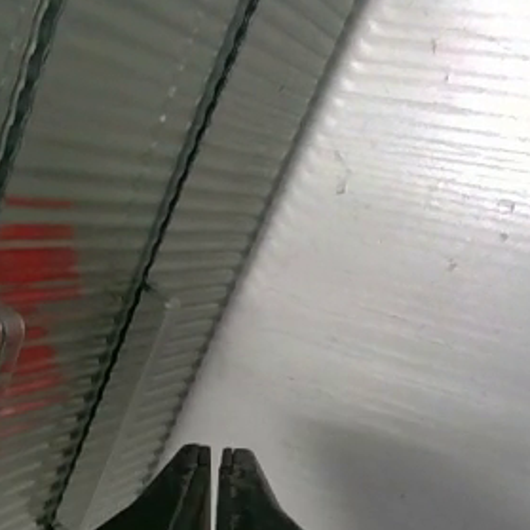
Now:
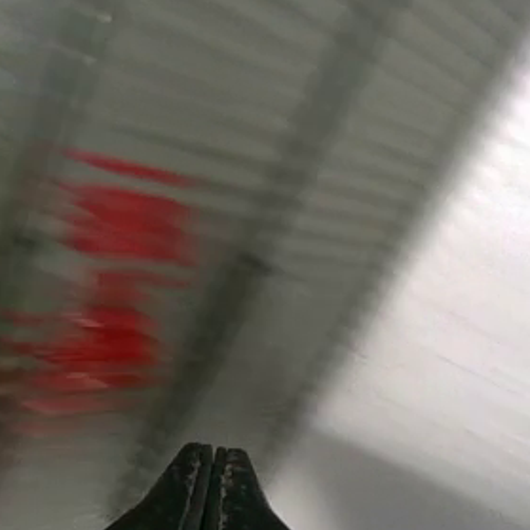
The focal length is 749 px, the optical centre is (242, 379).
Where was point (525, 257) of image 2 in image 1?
[361, 251]
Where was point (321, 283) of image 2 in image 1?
[200, 291]
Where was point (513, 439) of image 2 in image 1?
[370, 399]
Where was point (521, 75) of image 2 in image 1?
[340, 102]
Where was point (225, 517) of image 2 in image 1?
on the gripper
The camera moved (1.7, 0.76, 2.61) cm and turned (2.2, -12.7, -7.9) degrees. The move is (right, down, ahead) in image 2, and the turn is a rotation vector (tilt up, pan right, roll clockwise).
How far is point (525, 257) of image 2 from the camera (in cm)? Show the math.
In image 1: (361, 251)
Lens distortion: small
With the camera's turn undone = (361, 251) rotated by (-2.2, 12.7, 7.9) degrees = (555, 304)
Disparity in y = 304 - 257 = 47 px
Pixels from centre = 304 - 379 = -75 px
Depth = (focal length · move down - pixels from centre · move ahead) / disparity = (749 · 0.76 - (-75) · 2.61) / 47 = (569.24 - (-195.75)) / 47 = 764.99 / 47 = 16.3 cm
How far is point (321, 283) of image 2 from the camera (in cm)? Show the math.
In image 1: (200, 291)
Lens distortion: small
With the camera's turn undone = (200, 291) rotated by (-2.2, 12.7, 7.9) degrees = (377, 326)
Disparity in x = 377 - 321 = 56 px
Pixels from centre = 377 - 242 = 135 px
Depth = (focal length · move right - pixels from centre · move ahead) / disparity = (749 · 1.7 - 135 · 2.61) / 56 = (1273.3 - 352.35) / 56 = 920.95 / 56 = 16.4 cm
